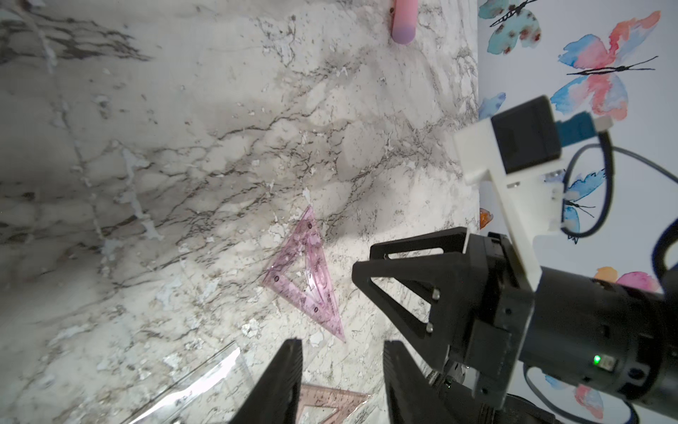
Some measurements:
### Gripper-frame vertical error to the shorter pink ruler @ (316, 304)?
down 2.8in

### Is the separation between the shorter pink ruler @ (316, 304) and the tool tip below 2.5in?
no

